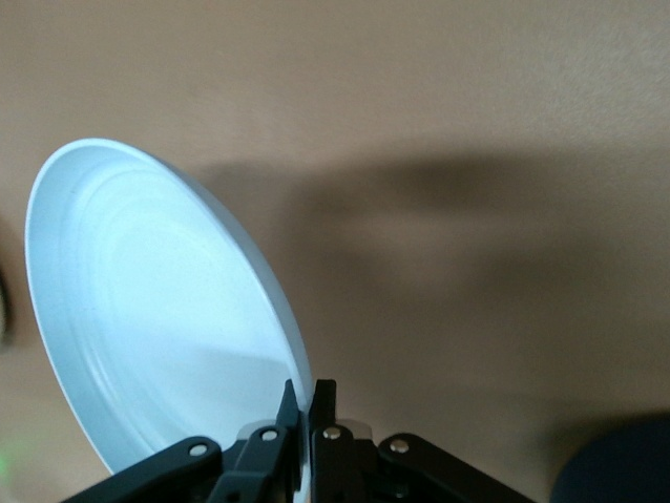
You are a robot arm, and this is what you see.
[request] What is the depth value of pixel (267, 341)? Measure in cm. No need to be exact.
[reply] 18
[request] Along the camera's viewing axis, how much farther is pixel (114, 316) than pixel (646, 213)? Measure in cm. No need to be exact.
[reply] 4
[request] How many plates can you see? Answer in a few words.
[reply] Just one
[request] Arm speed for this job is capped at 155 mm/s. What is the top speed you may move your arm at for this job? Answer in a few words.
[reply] 155 mm/s
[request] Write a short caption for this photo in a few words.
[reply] Black gripper holding a pale plate
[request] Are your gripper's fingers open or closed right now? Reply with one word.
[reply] Closed
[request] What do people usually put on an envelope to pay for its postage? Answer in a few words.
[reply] A stamp
